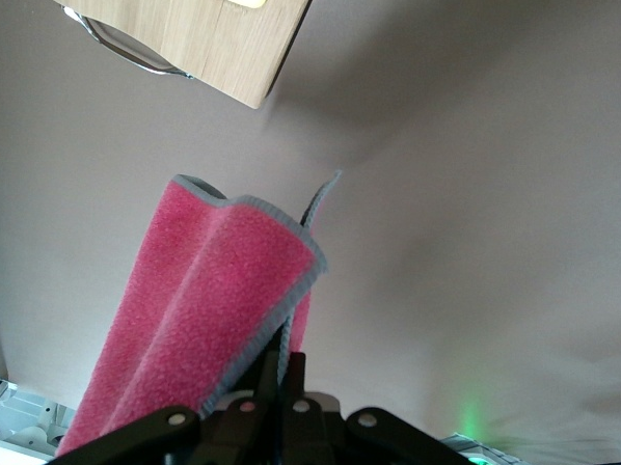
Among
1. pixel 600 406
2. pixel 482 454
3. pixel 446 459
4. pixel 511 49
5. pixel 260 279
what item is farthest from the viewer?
pixel 482 454

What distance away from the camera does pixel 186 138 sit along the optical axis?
40.0cm

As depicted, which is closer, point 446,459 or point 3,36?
point 446,459

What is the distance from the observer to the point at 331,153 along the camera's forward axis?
0.379 metres

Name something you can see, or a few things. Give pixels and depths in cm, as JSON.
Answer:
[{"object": "cloth", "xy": [203, 328], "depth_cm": 14.3}]

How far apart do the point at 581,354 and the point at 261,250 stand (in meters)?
0.537

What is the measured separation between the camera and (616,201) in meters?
0.354

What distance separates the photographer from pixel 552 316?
1.554 ft

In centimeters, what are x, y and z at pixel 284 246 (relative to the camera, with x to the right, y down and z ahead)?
(-1.0, 0.5, 15.6)

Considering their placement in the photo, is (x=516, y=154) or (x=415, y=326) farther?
(x=415, y=326)

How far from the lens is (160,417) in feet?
0.359

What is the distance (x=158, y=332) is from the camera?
0.152 metres

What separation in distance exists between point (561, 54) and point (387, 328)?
38.5 centimetres

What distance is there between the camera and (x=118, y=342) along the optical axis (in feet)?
0.597

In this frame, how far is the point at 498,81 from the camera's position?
11.96 inches

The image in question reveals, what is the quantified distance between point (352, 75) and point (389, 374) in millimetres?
487

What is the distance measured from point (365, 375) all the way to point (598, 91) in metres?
0.516

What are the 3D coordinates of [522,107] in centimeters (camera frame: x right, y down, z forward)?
(16.8, -9.9, 31.4)
